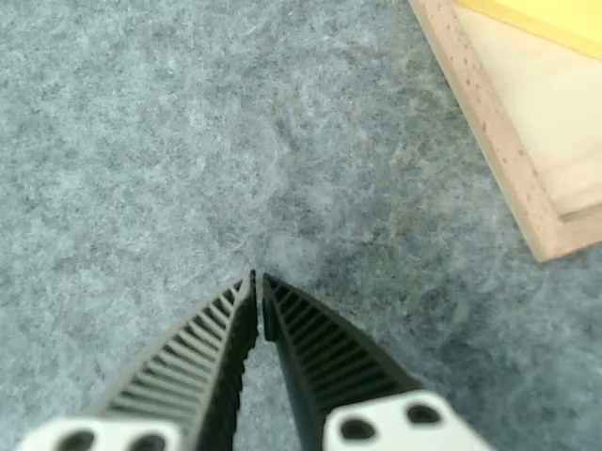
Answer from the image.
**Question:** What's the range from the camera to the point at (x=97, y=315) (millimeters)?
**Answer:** 141mm.

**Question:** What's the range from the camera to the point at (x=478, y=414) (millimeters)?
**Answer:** 124mm.

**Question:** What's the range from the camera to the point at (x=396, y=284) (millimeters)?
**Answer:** 134mm.

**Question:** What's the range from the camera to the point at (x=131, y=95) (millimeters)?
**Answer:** 155mm.

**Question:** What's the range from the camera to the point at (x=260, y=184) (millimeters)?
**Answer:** 144mm.

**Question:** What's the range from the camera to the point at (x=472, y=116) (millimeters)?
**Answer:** 137mm.

